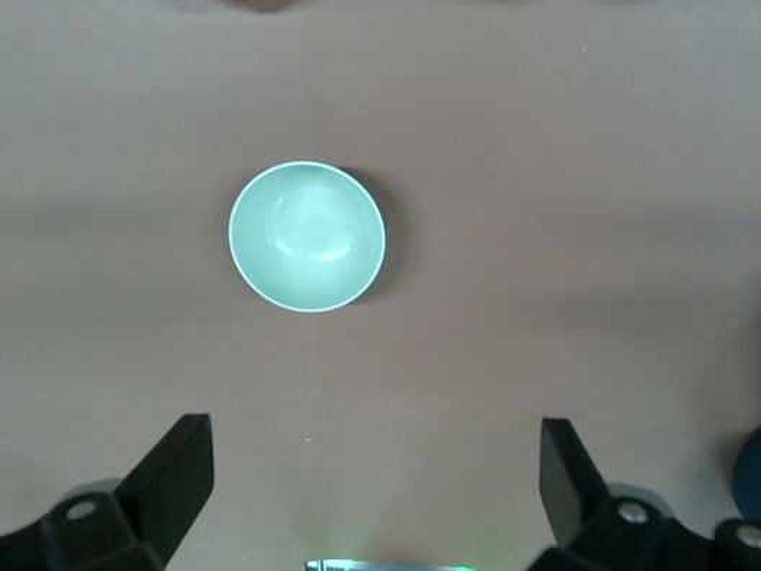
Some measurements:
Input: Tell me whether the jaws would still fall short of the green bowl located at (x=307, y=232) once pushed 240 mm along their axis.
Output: Yes.
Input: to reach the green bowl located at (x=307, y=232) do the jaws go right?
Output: No.
